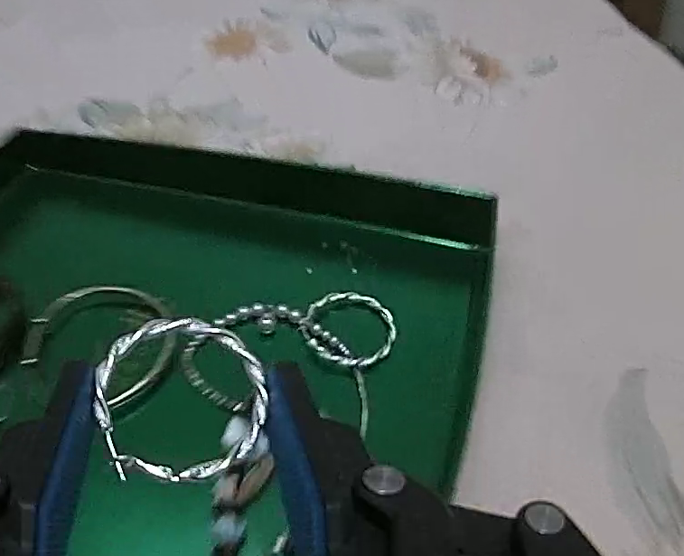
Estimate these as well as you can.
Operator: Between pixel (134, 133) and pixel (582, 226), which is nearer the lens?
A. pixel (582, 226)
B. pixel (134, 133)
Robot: A.
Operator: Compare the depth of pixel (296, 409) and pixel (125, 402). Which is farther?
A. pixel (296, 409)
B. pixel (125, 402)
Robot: B.
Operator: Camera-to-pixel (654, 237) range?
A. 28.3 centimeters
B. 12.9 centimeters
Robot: A.
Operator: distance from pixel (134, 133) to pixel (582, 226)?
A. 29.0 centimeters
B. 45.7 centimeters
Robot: A.
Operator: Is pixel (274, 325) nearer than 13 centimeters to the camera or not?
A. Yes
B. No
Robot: B.
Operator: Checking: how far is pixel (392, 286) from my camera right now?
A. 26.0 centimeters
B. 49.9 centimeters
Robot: A.
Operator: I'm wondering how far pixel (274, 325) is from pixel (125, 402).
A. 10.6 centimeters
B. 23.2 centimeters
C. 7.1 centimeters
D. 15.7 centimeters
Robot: C.
